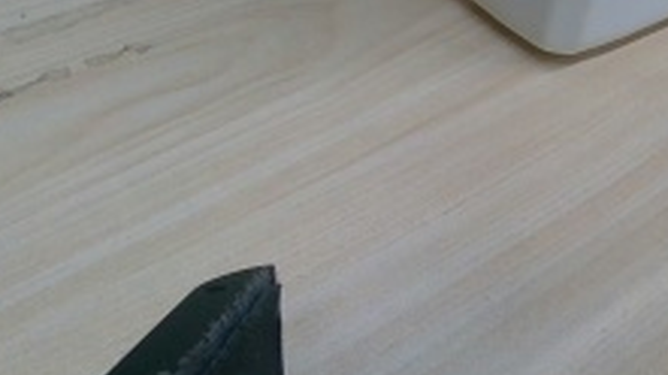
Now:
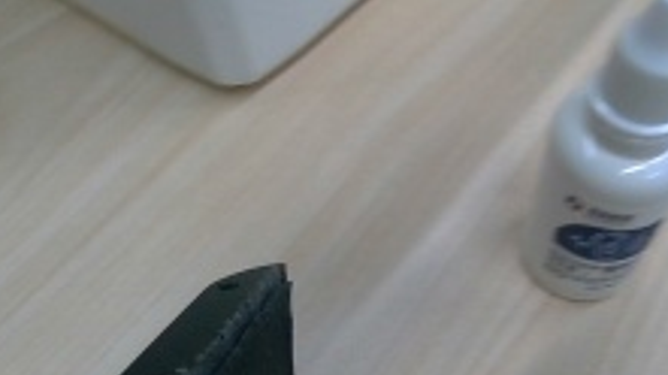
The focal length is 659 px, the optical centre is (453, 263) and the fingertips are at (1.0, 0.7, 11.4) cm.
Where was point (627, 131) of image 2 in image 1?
out of view
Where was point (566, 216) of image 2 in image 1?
out of view
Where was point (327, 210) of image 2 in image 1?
[624, 182]
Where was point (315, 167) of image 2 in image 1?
[617, 142]
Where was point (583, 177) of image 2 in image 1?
out of view
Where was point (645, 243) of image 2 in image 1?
out of view
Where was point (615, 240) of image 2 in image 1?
out of view
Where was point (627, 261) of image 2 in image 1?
out of view
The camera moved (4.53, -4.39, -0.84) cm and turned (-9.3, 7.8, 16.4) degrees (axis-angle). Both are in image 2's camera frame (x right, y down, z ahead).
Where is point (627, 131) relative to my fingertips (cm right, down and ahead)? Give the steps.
Match in image 1: out of view, so can't triangulate
Depth: about 11.9 cm
Right of the camera = (x - centre x) * depth / focal length = (627 - 453) * 11.9 / 659 = 3.1 cm
Down from the camera = (y - centre y) * depth / focal length = (131 - 263) * 11.9 / 659 = -2.4 cm
From the fingertips = (right, down, depth) - fingertips = (3.1, -2.4, 11.9) - (1.0, 0.7, 11.4) = (2.1, -3.1, 0.5) cm
Between the fingers? no
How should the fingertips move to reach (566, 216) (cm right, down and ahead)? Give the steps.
Match in image 1: out of view, so can't triangulate
Depth: about 14.1 cm
Right of the camera = (x - centre x) * depth / focal length = (566 - 453) * 14.1 / 659 = 2.4 cm
Down from the camera = (y - centre y) * depth / focal length = (216 - 263) * 14.1 / 659 = -1.0 cm
From the fingertips = (right, down, depth) - fingertips = (2.4, -1.0, 14.1) - (1.0, 0.7, 11.4) = (1.4, -1.7, 2.7) cm
Between the fingers? no
